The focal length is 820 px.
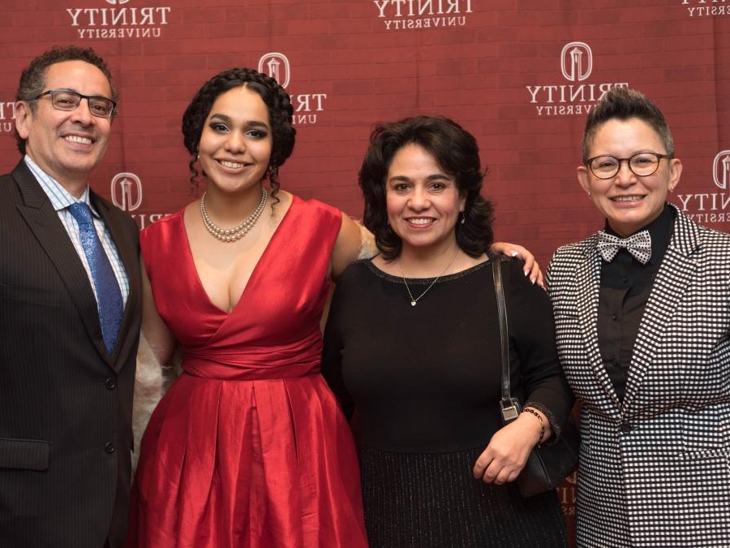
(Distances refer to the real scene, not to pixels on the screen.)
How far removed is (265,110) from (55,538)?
1.10 metres

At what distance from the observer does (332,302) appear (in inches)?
80.9

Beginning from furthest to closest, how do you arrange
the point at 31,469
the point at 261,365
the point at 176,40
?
the point at 176,40
the point at 261,365
the point at 31,469

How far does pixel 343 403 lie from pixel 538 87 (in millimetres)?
1191

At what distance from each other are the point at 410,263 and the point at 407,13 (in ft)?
3.18

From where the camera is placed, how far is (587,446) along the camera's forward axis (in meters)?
1.88

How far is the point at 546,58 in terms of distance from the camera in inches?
102

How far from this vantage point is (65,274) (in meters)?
1.62

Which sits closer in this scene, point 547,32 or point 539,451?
point 539,451

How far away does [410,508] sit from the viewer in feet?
6.07

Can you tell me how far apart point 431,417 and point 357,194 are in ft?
3.19

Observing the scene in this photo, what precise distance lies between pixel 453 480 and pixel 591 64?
56.7 inches

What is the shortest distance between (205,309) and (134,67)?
102cm

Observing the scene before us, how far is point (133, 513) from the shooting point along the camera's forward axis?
77.2 inches

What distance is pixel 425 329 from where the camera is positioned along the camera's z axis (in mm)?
1865

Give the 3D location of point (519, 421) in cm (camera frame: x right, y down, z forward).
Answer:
(33, 32, 178)

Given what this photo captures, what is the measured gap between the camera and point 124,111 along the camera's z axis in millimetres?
2533

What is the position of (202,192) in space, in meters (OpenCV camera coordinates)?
(-0.51, -0.26, 2.54)

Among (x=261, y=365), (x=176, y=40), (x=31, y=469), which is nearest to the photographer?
(x=31, y=469)

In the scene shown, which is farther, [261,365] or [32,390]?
[261,365]

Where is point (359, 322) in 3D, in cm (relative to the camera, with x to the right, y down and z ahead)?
(-1, 12, 194)

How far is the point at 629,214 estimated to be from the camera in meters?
1.77

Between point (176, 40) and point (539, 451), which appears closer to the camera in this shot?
point (539, 451)
